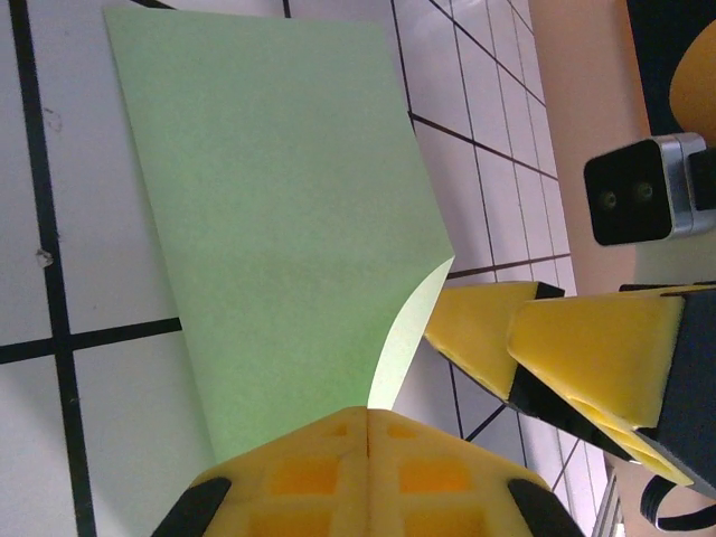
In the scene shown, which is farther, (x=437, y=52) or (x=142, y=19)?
(x=437, y=52)

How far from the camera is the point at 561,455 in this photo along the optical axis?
422 millimetres

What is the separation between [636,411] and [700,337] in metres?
0.024

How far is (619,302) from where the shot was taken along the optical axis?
0.365 ft

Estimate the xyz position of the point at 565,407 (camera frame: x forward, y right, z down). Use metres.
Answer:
(0.196, 0.093, 0.061)

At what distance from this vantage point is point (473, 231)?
12.69 inches

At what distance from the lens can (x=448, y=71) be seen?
32.8cm

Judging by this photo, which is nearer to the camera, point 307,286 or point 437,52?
point 307,286

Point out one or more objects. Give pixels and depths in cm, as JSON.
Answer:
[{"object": "paper", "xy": [280, 225], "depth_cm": 14.4}]

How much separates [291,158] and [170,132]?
3.9 cm

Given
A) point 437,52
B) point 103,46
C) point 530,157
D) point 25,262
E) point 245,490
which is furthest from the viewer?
point 530,157

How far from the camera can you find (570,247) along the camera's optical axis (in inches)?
24.65

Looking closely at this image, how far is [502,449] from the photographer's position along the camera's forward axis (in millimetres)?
309

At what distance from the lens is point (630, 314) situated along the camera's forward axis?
109 millimetres

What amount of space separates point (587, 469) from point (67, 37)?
1.924 feet

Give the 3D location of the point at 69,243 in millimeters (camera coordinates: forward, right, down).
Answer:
(110, -72, -7)

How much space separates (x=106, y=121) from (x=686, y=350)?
0.161 meters

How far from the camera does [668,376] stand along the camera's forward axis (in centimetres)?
10.5
